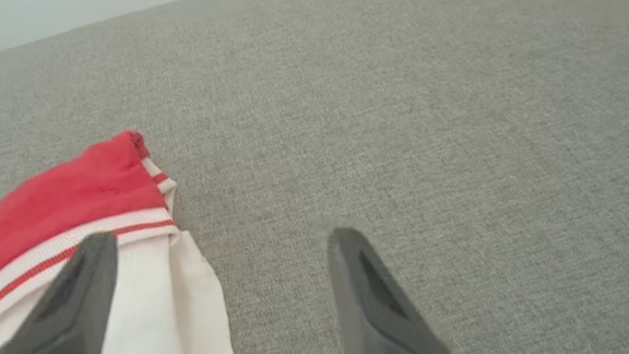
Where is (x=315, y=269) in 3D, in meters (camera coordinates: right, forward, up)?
(0.000, 0.187, -0.032)

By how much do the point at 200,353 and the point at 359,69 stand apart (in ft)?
0.56

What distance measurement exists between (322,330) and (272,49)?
0.19 m

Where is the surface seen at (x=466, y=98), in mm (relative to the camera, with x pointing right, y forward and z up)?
(67, 254, 34)

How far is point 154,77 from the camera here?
303 mm

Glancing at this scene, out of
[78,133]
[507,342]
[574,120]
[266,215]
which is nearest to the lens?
[507,342]

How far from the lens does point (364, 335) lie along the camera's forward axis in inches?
3.44

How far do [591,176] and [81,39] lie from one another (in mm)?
330

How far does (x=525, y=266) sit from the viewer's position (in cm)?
18.5

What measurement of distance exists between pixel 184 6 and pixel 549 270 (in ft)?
1.07

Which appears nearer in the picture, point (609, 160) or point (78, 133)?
point (609, 160)

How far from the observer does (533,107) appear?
9.67 inches

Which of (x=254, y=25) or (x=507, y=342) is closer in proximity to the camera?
(x=507, y=342)

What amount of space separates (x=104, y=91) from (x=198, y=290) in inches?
6.60

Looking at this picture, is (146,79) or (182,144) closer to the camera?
(182,144)

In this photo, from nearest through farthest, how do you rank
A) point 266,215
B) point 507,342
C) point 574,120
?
point 507,342 < point 266,215 < point 574,120

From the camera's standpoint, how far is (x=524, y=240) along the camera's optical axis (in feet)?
0.63

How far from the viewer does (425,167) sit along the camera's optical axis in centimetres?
22.2

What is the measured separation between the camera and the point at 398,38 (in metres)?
0.31

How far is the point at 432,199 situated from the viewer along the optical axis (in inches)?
8.20

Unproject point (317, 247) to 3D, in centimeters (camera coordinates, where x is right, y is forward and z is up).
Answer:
(0.1, 19.5, -2.5)

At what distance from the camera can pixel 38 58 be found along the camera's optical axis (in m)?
0.36

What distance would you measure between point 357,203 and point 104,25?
284mm
